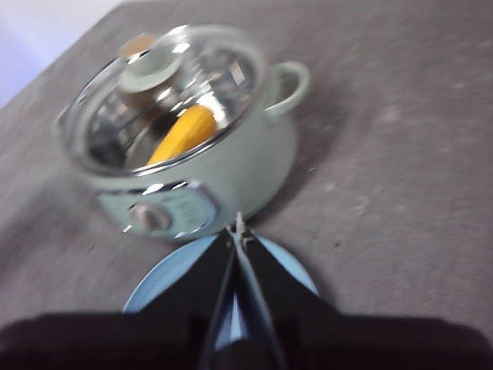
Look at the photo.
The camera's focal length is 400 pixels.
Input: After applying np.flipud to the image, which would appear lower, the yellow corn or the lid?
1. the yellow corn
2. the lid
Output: 2
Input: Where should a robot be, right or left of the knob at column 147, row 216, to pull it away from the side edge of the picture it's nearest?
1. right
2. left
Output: 1
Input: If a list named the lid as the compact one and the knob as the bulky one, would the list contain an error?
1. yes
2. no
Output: 1
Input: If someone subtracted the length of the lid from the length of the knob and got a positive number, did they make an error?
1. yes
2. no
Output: 1
